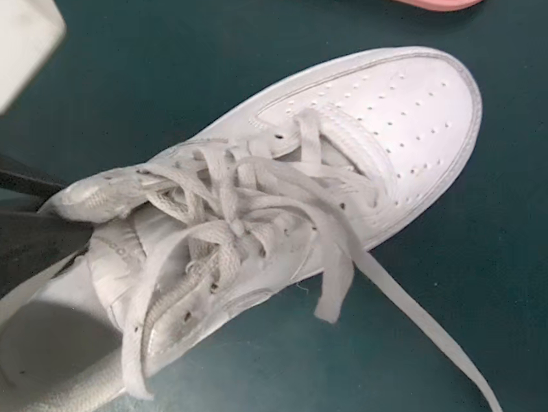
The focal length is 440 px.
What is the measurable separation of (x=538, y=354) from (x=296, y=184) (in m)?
0.160

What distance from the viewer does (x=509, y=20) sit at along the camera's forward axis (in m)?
0.300

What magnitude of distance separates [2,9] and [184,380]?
0.215 m

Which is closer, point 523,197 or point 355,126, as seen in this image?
point 355,126

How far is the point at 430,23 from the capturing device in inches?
11.71

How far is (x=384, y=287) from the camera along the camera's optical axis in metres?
0.259

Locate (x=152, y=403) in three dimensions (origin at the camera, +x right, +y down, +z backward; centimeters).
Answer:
(-7.0, 10.8, -24.0)

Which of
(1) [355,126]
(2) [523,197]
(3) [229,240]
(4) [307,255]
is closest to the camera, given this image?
(3) [229,240]

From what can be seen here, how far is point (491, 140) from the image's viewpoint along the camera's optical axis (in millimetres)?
285

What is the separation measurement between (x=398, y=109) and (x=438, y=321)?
108 millimetres

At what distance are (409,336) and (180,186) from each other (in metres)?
0.157

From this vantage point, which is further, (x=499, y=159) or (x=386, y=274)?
(x=499, y=159)

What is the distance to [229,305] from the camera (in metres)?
0.176

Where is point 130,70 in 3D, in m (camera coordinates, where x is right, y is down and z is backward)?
(-0.095, -0.084, -0.280)

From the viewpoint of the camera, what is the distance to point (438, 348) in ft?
0.853

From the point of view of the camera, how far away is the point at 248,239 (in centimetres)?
17.5

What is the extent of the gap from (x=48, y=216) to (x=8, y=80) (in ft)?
0.288

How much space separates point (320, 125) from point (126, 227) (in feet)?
0.355

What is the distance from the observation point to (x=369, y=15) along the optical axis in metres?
0.296

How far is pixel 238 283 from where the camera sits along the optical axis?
0.172 meters

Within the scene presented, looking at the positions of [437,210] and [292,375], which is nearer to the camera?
[292,375]

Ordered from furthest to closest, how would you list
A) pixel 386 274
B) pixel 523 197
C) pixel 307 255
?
pixel 523 197, pixel 386 274, pixel 307 255

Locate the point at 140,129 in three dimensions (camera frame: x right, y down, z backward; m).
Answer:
(-0.086, -0.046, -0.272)
